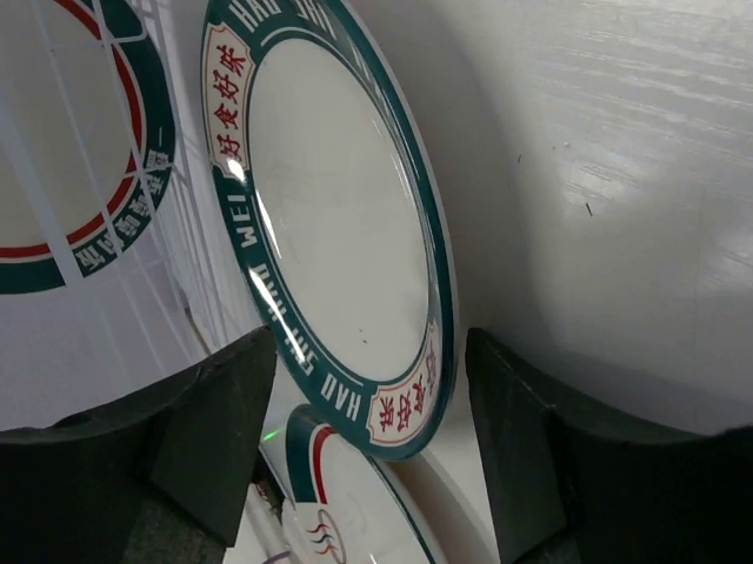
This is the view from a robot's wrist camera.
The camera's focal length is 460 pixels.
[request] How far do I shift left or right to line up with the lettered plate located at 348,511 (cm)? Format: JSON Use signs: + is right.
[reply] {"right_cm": -2.1}
